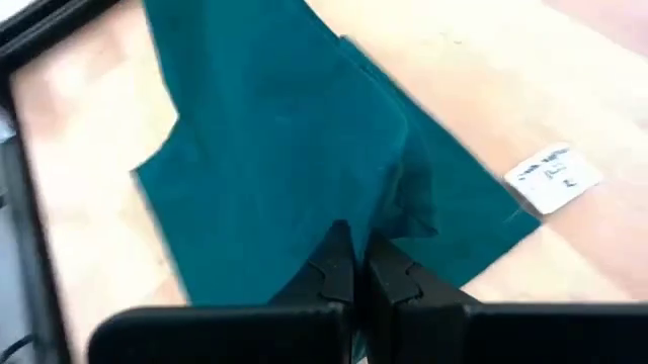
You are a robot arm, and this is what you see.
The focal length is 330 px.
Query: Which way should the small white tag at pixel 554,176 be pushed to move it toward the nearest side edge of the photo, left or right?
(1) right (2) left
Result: 1
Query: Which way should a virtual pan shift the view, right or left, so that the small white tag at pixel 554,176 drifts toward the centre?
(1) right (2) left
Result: 1
